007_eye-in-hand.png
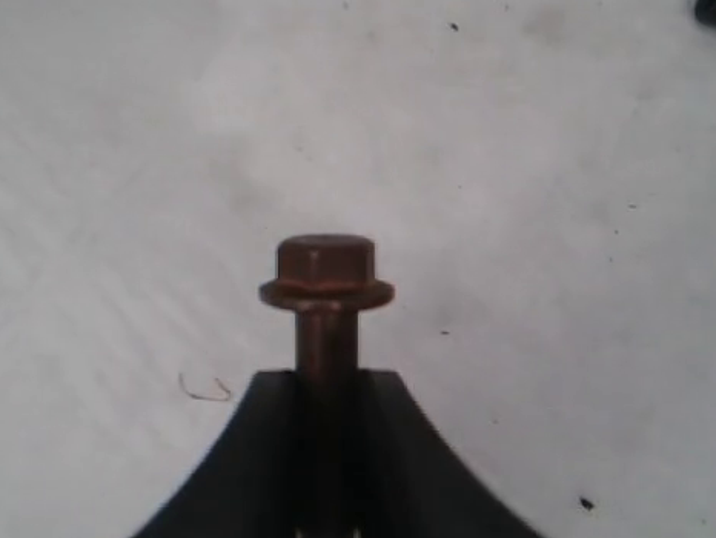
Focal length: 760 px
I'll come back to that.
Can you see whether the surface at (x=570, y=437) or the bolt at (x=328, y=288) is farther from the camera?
the surface at (x=570, y=437)

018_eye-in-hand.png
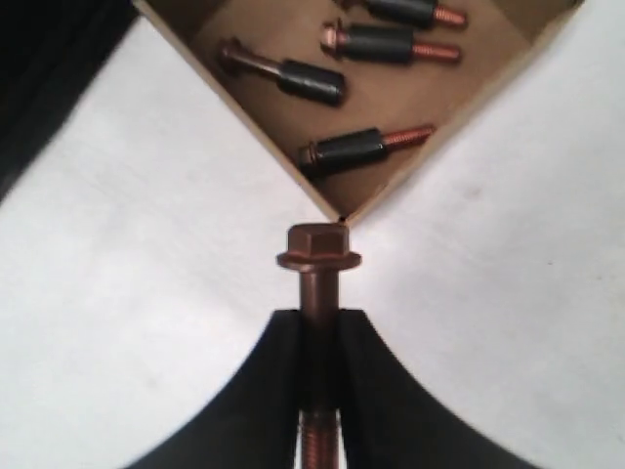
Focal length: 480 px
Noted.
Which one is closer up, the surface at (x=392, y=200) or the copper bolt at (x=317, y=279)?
the copper bolt at (x=317, y=279)

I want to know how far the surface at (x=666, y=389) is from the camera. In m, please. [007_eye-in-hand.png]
about 0.223 m

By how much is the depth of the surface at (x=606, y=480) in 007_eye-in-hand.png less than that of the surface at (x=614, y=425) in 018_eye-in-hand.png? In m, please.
0.067 m

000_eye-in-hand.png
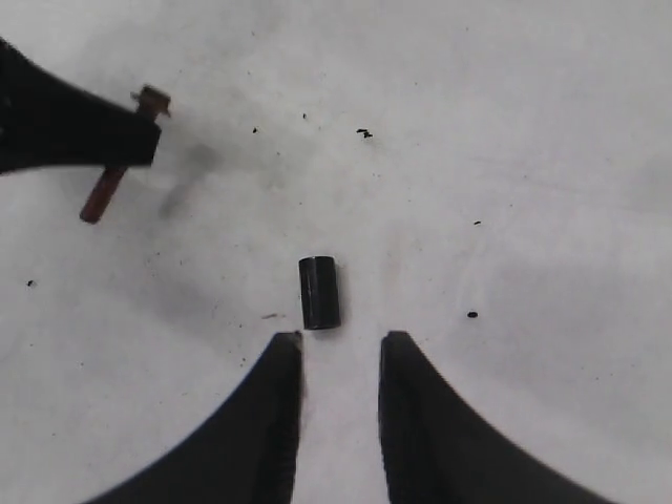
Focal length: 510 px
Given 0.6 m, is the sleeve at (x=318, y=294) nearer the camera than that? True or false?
true

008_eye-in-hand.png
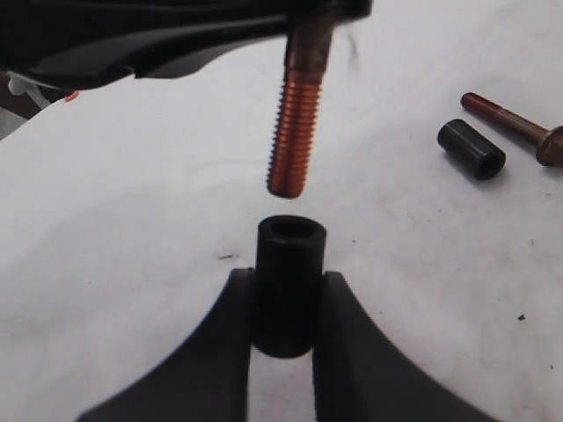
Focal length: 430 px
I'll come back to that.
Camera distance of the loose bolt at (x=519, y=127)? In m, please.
about 0.222 m

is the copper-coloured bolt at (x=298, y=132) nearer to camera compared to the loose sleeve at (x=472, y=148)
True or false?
true

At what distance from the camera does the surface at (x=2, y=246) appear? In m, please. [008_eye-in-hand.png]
about 0.371 m

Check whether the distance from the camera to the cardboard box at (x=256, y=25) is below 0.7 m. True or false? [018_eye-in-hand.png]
true

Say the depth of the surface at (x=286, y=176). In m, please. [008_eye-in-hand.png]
about 0.115 m

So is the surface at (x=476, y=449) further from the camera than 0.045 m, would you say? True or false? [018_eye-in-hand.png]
true

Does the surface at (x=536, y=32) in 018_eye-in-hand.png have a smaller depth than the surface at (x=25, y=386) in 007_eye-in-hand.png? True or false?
false

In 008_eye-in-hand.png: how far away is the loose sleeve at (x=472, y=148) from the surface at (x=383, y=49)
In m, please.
about 0.148 m

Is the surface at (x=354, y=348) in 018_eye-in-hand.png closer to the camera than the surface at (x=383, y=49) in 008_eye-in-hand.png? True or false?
true

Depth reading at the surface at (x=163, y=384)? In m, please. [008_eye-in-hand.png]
about 0.068 m

